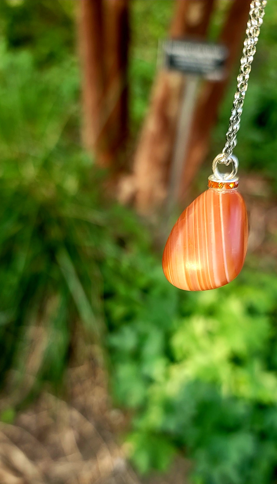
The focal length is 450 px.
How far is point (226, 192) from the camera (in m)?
0.108
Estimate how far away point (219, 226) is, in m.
0.108
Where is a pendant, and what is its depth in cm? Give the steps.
Position in the image: (209, 236)
Edges: (188, 290), (237, 160)
Size in the image = √((237 - 188)² + (290 - 160)²) = 139 px
Physical size ≈ 3.4 cm
Distance = focal length · physical size / size in the image = 450 · 3.4 / 139 = 11.0 cm
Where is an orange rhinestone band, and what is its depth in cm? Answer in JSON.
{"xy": [223, 185], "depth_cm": 10.7}
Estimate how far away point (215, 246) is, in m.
0.107
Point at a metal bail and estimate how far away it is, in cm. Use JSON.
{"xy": [225, 175], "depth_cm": 10.7}
